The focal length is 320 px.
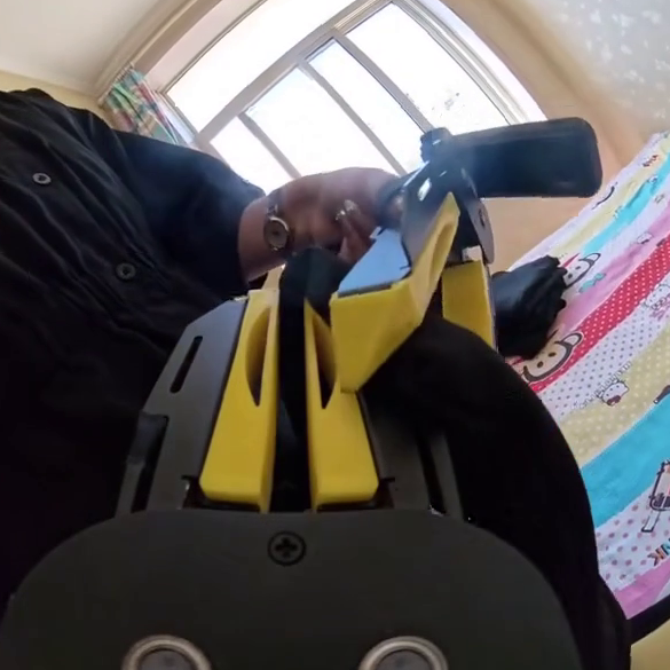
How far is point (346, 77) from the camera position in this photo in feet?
5.66

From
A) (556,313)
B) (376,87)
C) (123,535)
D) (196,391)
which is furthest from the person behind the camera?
(376,87)

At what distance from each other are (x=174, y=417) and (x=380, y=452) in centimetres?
4.9

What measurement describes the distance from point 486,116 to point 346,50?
1036mm

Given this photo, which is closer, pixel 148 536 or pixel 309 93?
pixel 148 536

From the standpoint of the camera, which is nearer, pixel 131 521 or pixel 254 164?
pixel 131 521

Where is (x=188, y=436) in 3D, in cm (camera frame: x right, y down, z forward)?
(-3.3, 2.4, 6.7)

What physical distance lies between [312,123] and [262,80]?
0.54 m

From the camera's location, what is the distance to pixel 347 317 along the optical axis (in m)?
0.09

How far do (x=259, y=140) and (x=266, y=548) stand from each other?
2.42 metres

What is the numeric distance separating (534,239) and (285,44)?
2.13 m

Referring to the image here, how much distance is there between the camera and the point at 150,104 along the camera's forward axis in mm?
1656

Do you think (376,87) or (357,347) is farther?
(376,87)

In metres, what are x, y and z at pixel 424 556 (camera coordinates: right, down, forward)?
(0.017, 0.038, 0.048)

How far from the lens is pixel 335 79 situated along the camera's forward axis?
1745 mm

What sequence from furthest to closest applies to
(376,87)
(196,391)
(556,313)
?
(376,87) → (556,313) → (196,391)

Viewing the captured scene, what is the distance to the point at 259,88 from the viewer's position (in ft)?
6.02

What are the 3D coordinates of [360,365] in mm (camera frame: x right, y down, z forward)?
(7, 8, 84)

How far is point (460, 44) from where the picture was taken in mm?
1479

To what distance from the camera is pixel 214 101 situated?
1932mm

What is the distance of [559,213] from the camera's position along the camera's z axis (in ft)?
5.10

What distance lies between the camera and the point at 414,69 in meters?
1.64
